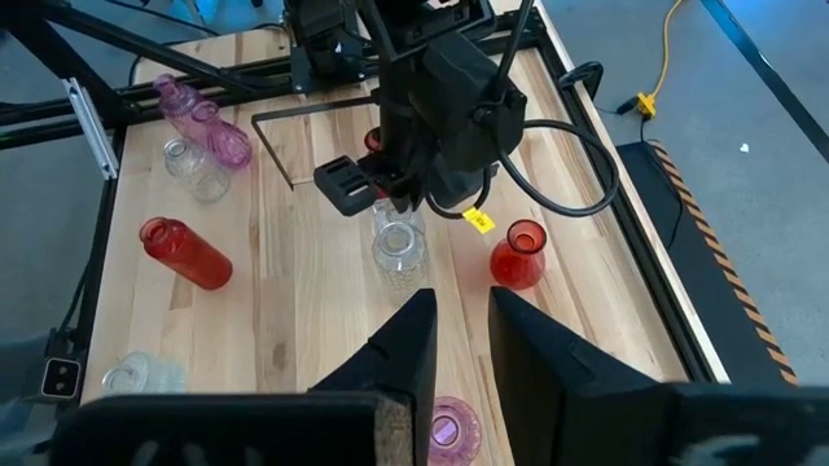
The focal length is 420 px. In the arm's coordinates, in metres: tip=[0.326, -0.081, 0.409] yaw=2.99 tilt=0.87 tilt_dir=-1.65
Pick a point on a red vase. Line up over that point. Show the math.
Red vase: pixel (516, 260)
Where the gripper would land: (459, 425)
Gap right in the picture ≈ 0.070 m
Gap up in the picture ≈ 0.170 m
Picture right, in the arm's axes = (cos(yaw), sin(yaw)) = (cos(2.99), sin(2.99)) = (-0.989, 0.151)
Picture up, in the arm's axes = (-sin(yaw), cos(yaw)) = (-0.151, -0.989)
Move = gap right * picture right + gap up * picture up = 0.070 * (-0.989, 0.151) + 0.170 * (-0.151, -0.989) = (-0.095, -0.158) m
New position = tip + move = (0.326, -0.081) + (-0.095, -0.158) = (0.231, -0.239) m
Length of the move = sqrt((-0.095)^2 + (-0.158)^2) = 0.184 m
Lined up before moving (within 0.02 m)? 0.184 >= 0.02, so no
